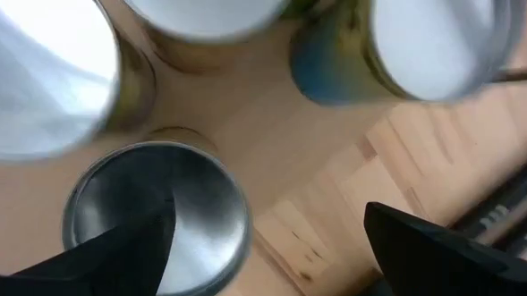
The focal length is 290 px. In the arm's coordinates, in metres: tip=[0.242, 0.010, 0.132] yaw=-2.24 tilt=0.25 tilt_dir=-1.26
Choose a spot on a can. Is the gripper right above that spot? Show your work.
Can: at (406, 49)
Spot straight below the gripper: (241, 167)
Gap right in the picture ≈ 0.054 m
Gap up in the picture ≈ 0.062 m
Picture right, in the arm's axes = (cos(yaw), sin(yaw)) = (cos(-2.24), sin(-2.24)) = (-0.620, -0.784)
Picture up, in the arm's axes = (-sin(yaw), cos(yaw)) = (0.784, -0.620)
Move = gap right × picture right + gap up × picture up = 0.054 × (-0.620, -0.784) + 0.062 × (0.784, -0.620) = (0.015, -0.081) m
New position = tip + move = (0.242, 0.010) + (0.015, -0.081) = (0.257, -0.071) m
Length of the move = √(0.015² + (-0.081)²) = 0.082 m
Lined up (within 0.02 m)? 0.082 ≥ 0.02, so no
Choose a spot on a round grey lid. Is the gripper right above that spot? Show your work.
Round grey lid: at (40, 59)
Spot straight below the gripper: (241, 167)
Gap right in the picture ≈ -0.080 m
Gap up in the picture ≈ 0.054 m
Picture right, in the arm's axes = (cos(yaw), sin(yaw)) = (cos(-2.24), sin(-2.24)) = (-0.620, -0.784)
Picture up, in the arm's axes = (-sin(yaw), cos(yaw)) = (0.784, -0.620)
Move = gap right × picture right + gap up × picture up = -0.080 × (-0.620, -0.784) + 0.054 × (0.784, -0.620) = (0.092, 0.029) m
New position = tip + move = (0.242, 0.010) + (0.092, 0.029) = (0.334, 0.039) m
Length of the move = √(0.092² + 0.029²) = 0.096 m
Lined up (within 0.02 m)? 0.096 ≥ 0.02, so no
